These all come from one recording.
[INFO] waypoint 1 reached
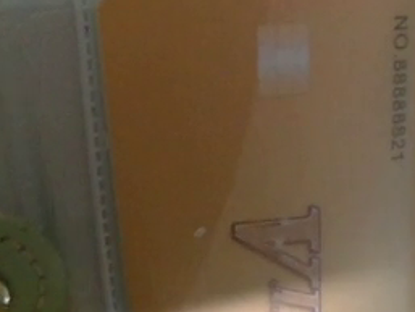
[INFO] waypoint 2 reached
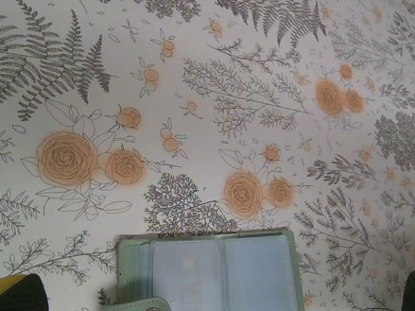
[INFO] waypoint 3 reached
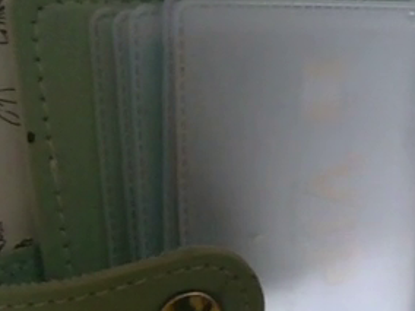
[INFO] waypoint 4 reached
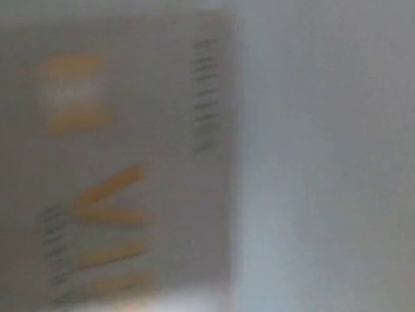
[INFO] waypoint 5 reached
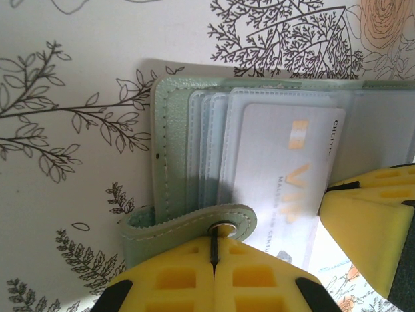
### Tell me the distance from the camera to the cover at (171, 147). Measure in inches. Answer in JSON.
{"estimate_in": 3.1}

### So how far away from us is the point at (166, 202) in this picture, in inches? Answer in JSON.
{"estimate_in": 3.3}

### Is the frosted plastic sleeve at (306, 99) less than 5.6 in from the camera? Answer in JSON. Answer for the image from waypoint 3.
{"estimate": true}

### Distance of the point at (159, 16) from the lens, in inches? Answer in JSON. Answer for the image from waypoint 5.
{"estimate_in": 2.8}

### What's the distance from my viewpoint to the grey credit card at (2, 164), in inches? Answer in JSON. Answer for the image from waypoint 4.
{"estimate_in": 3.6}

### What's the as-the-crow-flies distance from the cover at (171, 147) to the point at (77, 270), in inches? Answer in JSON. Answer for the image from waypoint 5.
{"estimate_in": 1.9}

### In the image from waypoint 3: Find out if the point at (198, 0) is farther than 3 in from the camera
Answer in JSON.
{"estimate": true}

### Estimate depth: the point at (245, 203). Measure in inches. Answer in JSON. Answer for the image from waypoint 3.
{"estimate_in": 4.0}

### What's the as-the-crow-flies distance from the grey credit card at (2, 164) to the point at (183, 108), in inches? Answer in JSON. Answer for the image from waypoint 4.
{"estimate_in": 1.3}

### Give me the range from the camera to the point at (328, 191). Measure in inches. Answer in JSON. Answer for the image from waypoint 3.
{"estimate_in": 4.3}

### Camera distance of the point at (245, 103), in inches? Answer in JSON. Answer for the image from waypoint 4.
{"estimate_in": 4.6}

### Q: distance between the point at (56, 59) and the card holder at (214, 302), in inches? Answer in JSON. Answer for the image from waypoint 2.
{"estimate_in": 8.4}

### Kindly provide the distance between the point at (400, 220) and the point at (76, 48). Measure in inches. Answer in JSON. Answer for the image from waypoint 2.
{"estimate_in": 15.2}

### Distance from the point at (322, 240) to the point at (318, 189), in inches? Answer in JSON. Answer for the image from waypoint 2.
{"estimate_in": 2.0}

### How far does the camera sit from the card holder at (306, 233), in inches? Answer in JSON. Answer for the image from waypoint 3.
{"estimate_in": 4.3}

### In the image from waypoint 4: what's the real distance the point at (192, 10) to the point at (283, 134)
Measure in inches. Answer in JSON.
{"estimate_in": 1.2}

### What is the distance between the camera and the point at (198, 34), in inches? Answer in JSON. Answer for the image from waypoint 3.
{"estimate_in": 3.7}

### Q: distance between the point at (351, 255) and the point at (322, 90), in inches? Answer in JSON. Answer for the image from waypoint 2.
{"estimate_in": 7.2}

